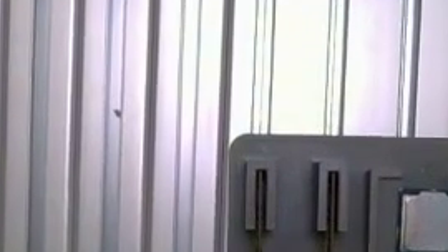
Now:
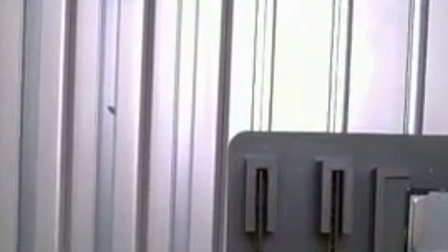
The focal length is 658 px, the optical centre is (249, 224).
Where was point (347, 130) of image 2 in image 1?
[343, 132]
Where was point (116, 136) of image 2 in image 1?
[122, 139]
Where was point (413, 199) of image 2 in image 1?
[406, 199]
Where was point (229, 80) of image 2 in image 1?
[230, 85]
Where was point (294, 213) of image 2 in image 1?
[292, 211]
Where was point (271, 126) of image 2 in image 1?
[270, 129]
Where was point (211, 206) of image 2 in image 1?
[213, 205]
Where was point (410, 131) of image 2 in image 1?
[403, 134]
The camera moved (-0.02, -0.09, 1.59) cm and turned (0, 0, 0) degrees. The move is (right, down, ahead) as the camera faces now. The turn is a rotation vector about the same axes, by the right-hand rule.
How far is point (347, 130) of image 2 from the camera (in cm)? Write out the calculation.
Same point in image 1: (343, 132)
Lens distortion: small
Corrected for the turn = (343, 132) rotated by (0, 0, 0) degrees = (343, 132)
Parallax in x = 343 - 347 = -4 px, too small to triangulate
Depth by eye ≈ 33.6 cm
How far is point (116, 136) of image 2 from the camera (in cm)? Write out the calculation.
Same point in image 1: (122, 139)
Lens distortion: small
Corrected for the turn = (122, 139) rotated by (0, 0, 0) degrees = (122, 139)
Parallax in x = 122 - 116 = 6 px, too small to triangulate
Depth by eye ≈ 33.6 cm
